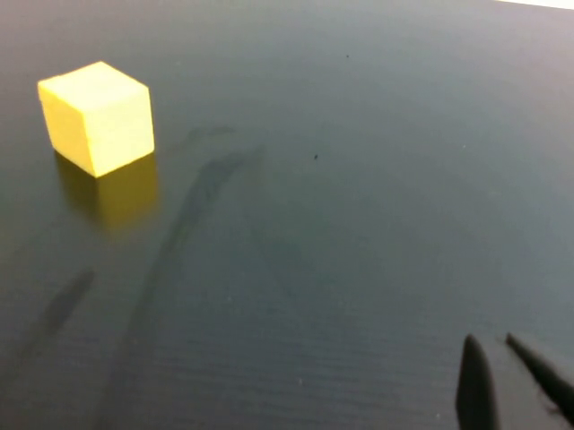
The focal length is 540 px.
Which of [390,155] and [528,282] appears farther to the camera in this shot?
[390,155]

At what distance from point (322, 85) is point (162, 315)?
0.185 m

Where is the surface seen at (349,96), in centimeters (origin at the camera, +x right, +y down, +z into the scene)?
(4.0, -7.2, 31.1)

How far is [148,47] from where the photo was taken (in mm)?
333

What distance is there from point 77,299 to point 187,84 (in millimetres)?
157

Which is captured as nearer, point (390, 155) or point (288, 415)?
point (288, 415)

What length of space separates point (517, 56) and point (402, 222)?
211 mm

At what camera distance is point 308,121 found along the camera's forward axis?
0.287m

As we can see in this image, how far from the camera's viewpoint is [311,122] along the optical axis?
11.27 inches

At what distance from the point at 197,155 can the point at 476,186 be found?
0.434 feet

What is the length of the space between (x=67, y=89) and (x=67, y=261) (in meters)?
0.075

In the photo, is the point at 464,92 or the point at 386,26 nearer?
the point at 464,92

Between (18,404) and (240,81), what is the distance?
211 mm

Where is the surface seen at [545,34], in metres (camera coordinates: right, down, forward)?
(0.199, -0.140, 0.409)

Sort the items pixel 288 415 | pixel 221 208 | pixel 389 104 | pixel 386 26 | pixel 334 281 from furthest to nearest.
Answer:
pixel 386 26
pixel 389 104
pixel 221 208
pixel 334 281
pixel 288 415

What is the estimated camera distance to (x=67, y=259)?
0.656ft

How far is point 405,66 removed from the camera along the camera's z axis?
0.346 metres

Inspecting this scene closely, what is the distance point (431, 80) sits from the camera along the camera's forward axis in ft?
1.100

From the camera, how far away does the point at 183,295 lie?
0.632 ft

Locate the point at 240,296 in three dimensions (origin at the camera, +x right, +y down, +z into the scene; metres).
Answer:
(-0.014, 0.027, 0.195)

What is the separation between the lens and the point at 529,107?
0.320 m

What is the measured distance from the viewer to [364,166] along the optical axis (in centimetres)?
26.2

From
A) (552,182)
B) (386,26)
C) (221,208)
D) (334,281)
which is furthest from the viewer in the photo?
(386,26)
